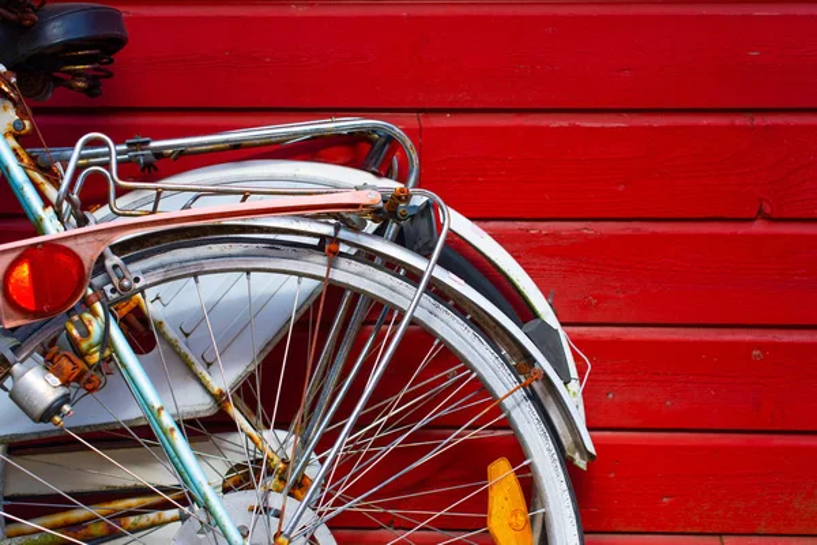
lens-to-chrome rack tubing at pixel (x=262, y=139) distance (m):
1.41
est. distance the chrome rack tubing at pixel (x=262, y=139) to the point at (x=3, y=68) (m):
0.28
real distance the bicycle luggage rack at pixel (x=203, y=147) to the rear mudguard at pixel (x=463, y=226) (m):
0.30
